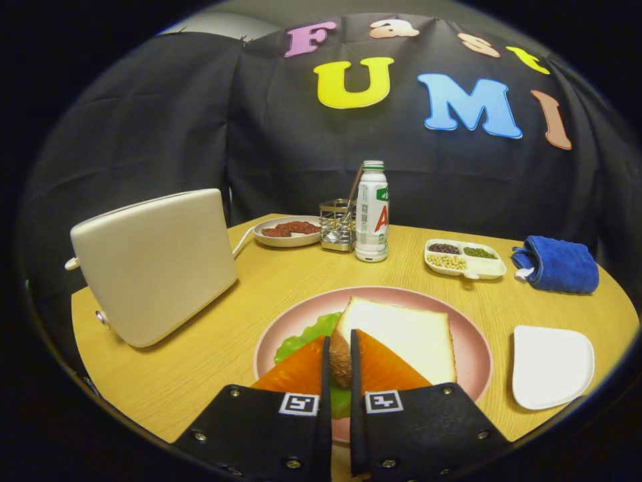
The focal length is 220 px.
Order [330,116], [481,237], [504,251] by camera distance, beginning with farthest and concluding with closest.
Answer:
1. [330,116]
2. [481,237]
3. [504,251]

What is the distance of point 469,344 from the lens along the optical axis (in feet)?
0.473

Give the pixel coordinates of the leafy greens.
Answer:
(303, 338)

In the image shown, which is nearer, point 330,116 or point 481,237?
point 481,237

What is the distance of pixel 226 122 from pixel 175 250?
980 millimetres

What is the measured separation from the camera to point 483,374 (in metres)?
0.104

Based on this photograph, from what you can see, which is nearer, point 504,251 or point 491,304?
point 491,304

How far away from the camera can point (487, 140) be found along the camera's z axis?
1.620 feet

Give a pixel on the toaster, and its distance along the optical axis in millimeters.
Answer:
(156, 264), 189 millimeters

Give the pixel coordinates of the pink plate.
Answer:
(476, 347)

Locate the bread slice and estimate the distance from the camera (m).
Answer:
(406, 334), 0.143 m

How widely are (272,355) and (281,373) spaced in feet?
0.270

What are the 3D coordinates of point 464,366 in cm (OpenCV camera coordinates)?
(12.1, 12.4, 12.7)

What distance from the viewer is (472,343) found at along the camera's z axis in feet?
0.468

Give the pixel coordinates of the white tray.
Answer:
(550, 365)

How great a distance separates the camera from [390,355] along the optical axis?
105 mm

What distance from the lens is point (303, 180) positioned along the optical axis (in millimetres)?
812

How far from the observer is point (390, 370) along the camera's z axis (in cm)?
9.0

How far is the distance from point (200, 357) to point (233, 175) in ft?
3.173

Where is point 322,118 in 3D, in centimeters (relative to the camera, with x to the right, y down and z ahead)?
(-0.7, -53.2, 70.5)

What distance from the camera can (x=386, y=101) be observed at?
1.967 ft

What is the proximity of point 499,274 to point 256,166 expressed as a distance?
948 millimetres
